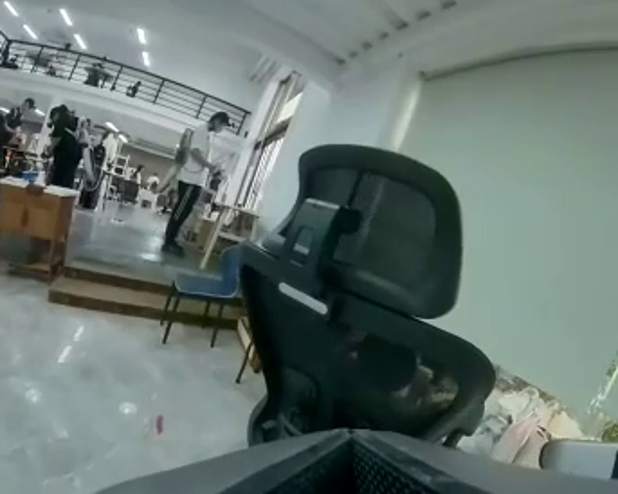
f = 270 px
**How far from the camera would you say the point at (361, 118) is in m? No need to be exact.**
Along the camera's viewing axis, the point at (361, 118) is 2.30 m out.

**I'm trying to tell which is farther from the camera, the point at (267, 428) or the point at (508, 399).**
Of the pair the point at (267, 428) and the point at (508, 399), the one farther out is the point at (508, 399).

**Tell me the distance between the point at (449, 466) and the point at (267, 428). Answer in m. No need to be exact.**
From the point at (449, 466) to the point at (267, 428) it is 0.72 m.

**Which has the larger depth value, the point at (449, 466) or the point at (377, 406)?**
Of the point at (449, 466) and the point at (377, 406), the more distant from the viewpoint is the point at (377, 406).

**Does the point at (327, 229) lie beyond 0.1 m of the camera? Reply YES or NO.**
YES

